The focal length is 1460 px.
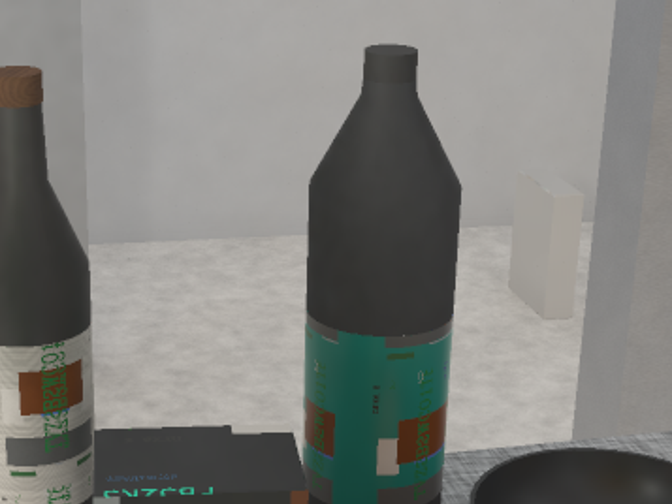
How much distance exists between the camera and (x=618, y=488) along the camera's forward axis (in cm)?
93.6

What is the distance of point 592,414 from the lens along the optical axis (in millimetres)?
2011

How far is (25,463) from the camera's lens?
0.847 meters

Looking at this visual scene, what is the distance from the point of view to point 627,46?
1.850 meters
